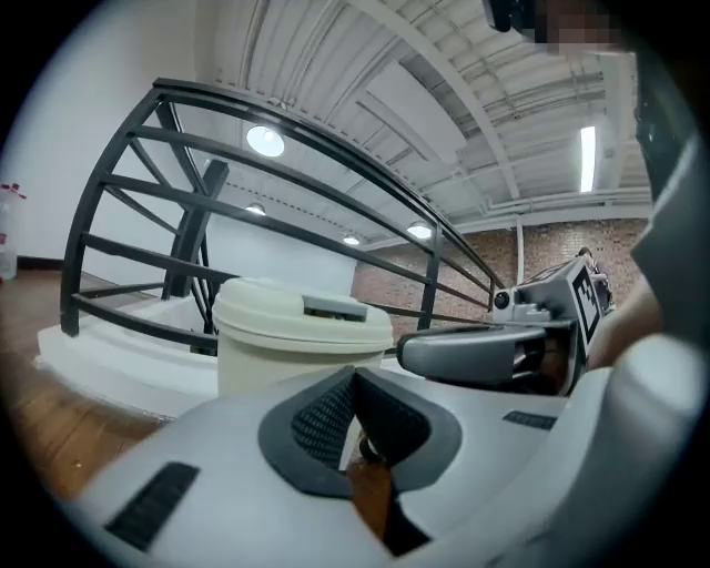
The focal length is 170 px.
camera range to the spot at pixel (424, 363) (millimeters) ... 83
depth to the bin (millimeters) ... 131
